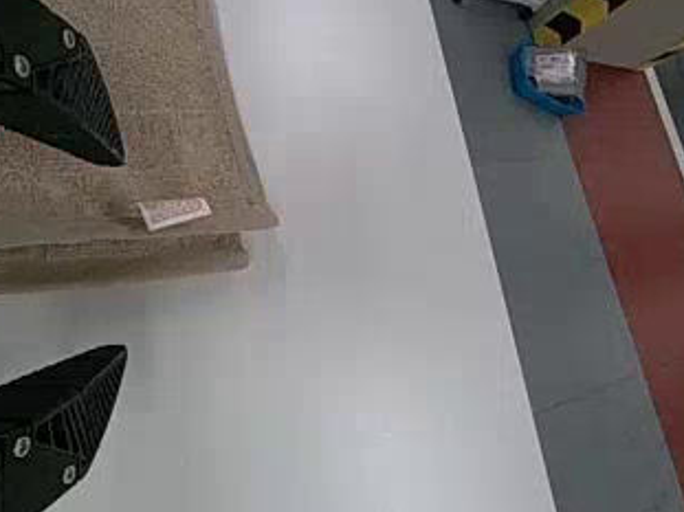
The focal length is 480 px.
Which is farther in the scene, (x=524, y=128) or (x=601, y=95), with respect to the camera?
(x=601, y=95)

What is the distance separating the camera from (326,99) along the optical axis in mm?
299

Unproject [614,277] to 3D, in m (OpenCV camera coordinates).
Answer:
(1.041, 0.084, 1.918)

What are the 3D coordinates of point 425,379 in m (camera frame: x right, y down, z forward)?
(0.048, 0.071, 0.282)

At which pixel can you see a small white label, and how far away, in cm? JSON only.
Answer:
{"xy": [174, 214], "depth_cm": 21.7}

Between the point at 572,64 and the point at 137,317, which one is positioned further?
the point at 572,64

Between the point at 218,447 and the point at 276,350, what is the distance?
5.2 cm

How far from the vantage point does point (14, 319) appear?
182 mm

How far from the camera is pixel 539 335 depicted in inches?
62.74

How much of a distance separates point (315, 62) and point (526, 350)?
1440 millimetres

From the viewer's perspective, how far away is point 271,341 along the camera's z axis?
23.9 cm

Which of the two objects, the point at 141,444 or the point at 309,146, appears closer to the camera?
the point at 141,444

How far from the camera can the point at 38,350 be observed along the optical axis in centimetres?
18.5

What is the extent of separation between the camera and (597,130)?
214.3 centimetres

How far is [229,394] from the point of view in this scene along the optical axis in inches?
8.72

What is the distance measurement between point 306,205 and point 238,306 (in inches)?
2.84

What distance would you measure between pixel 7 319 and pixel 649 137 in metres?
2.795

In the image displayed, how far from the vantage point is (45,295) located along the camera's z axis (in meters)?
0.192
